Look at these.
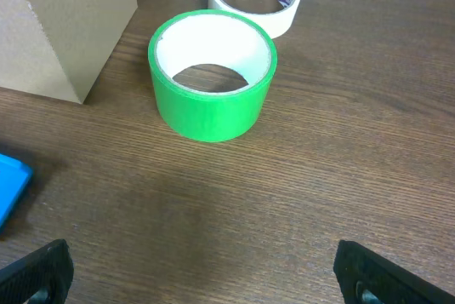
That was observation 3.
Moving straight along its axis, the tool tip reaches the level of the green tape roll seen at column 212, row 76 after 180 millimeters.
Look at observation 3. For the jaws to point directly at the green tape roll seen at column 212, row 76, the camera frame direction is up.
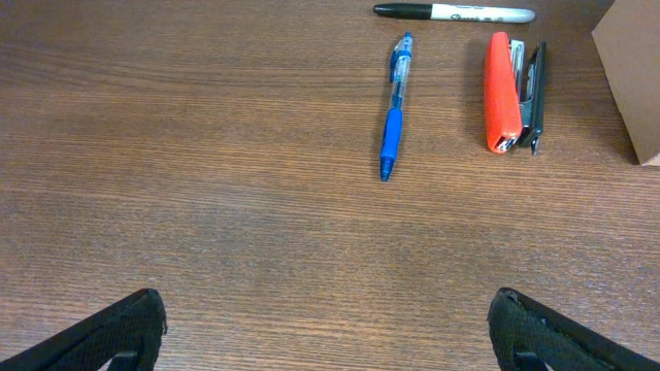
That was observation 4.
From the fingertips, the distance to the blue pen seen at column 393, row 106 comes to 183 millimeters.
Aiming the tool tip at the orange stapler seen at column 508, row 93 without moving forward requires 123 millimeters right and 29 millimeters up.
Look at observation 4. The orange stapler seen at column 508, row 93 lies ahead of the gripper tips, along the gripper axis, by 164 millimeters.
